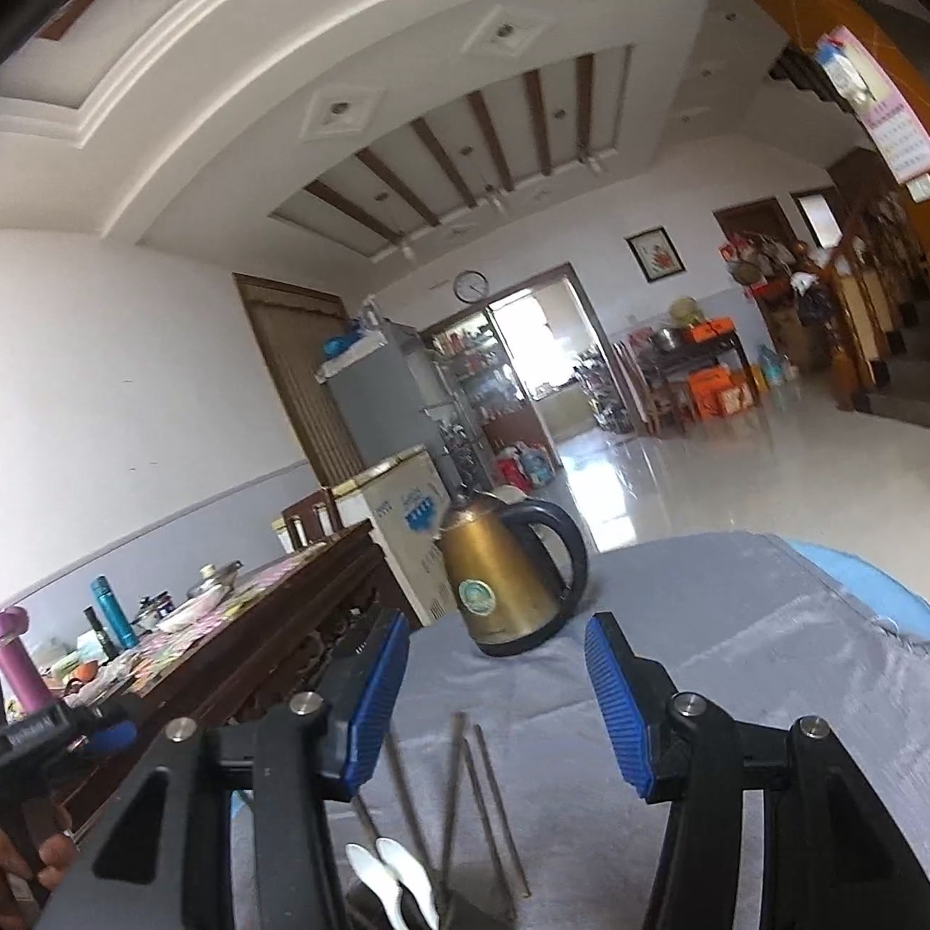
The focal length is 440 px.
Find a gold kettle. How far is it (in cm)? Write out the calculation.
Position in the image: (506, 573)
Opposite edges: (494, 497), (543, 642)
Apparent size = sqrt((543 - 494)^2 + (642 - 497)^2) = 153 px
Real size ≈ 20.5 cm
Distance = focal length * real size / apparent size = 440 * 20.5 / 153 = 59.0 cm
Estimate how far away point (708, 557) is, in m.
0.567
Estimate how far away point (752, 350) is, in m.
3.939
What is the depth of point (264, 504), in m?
2.073
